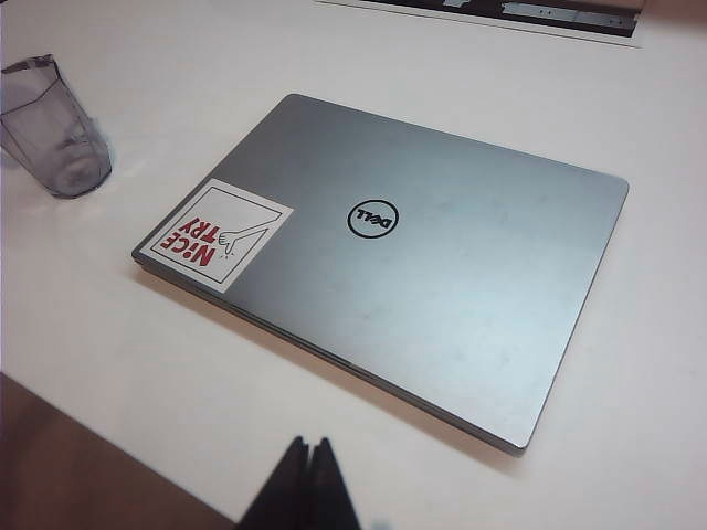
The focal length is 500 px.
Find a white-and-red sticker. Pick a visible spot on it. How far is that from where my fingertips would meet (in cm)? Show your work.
Where the fingertips would meet: at (312, 458), depth ≈ 9.6 cm
White-and-red sticker: at (217, 232), depth ≈ 40.6 cm
Ahead = object depth - fingertip depth = 40.6 - 9.6 = 31.0 cm
Right of the fingertips ≈ -10.6 cm
Down from the fingertips ≈ -6.2 cm
Distance = √(ahead² + right² + down²) = √(31.0² + (-10.6)² + (-6.2)²) = 33.3 cm
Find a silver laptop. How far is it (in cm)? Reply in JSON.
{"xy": [425, 258], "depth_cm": 36.4}
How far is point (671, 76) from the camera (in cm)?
47.9
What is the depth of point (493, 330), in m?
0.32
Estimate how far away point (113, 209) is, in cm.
47.0
